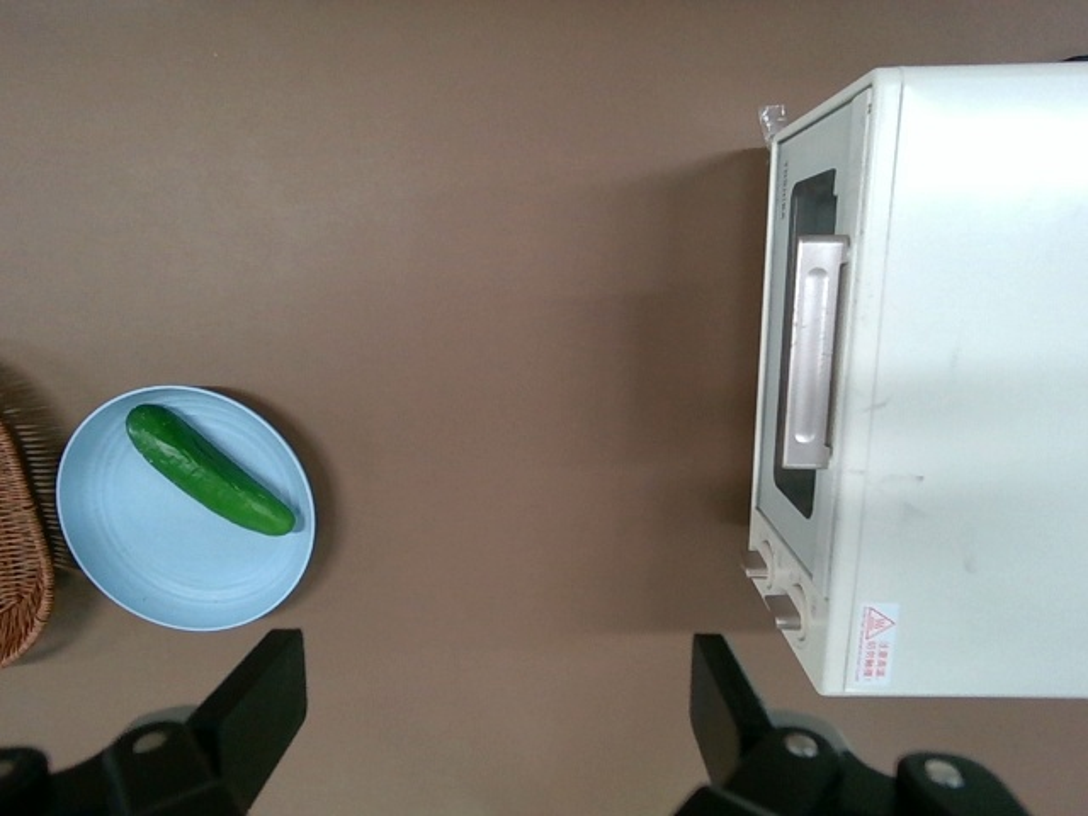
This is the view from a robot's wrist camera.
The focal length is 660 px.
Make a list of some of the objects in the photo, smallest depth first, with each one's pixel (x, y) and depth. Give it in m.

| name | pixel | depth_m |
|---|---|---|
| white microwave oven | [918, 526] | 0.371 |
| green cucumber | [177, 451] | 0.543 |
| brown wicker basket | [26, 566] | 0.580 |
| light blue plate | [164, 558] | 0.598 |

